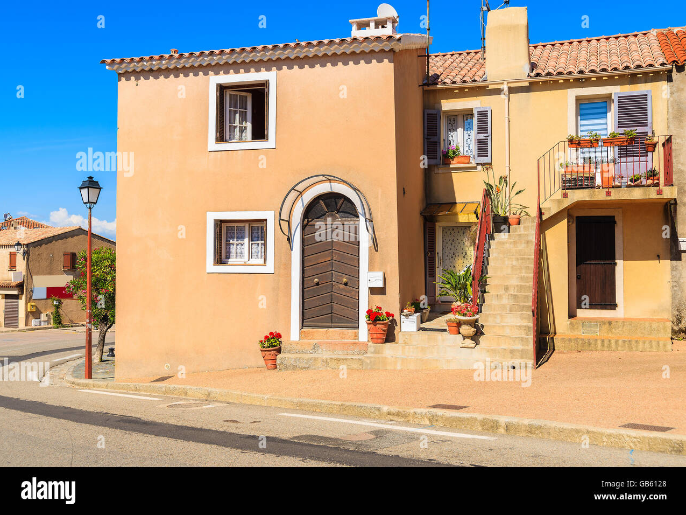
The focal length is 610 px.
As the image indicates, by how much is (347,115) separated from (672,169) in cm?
677

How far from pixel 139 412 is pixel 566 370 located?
22.0 feet

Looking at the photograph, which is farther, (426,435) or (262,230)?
(262,230)

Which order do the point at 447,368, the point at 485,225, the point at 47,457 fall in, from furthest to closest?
the point at 485,225 → the point at 447,368 → the point at 47,457

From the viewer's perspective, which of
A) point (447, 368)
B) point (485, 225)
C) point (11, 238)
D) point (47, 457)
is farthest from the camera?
point (11, 238)

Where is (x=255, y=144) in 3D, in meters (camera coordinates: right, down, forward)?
(-1.81, -2.33, 12.60)

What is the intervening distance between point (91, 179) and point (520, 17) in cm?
1098

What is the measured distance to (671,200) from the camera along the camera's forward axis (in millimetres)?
12866

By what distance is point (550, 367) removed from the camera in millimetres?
10339

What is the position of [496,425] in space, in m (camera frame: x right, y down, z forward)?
(1.75, 1.91, 6.95)

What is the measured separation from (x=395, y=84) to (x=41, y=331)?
29917mm

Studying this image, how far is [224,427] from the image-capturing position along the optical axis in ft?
24.4

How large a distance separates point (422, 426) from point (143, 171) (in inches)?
348

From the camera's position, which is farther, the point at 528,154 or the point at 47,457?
the point at 528,154

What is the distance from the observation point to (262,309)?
1242 cm

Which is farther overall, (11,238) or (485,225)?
(11,238)

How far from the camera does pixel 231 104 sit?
13.1 meters

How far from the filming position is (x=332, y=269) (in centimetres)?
1226

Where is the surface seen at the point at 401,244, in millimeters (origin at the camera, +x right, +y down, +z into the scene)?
(1151, -261, 12116)

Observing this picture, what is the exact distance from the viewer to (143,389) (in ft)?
37.2

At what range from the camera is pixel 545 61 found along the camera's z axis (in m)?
15.0

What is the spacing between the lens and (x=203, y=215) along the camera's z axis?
12871 mm
